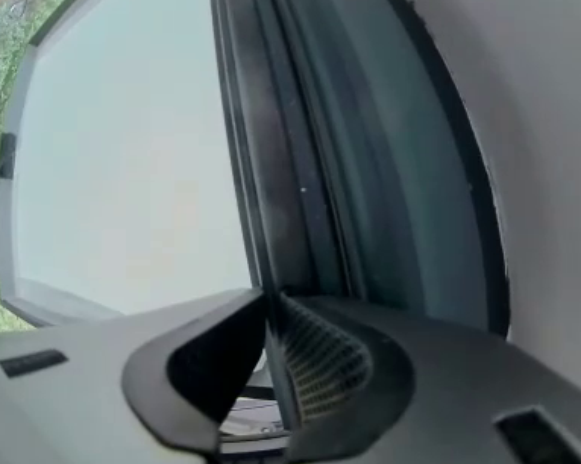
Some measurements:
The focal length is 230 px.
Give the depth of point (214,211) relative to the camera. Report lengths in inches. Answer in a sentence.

The distance from the camera to point (214,211) is 9.0 inches.

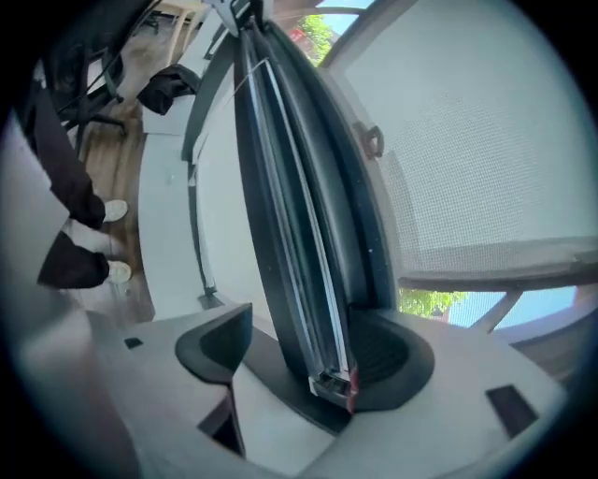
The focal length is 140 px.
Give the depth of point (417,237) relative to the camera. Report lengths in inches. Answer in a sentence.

The distance from the camera to point (417,237) is 11.2 inches.

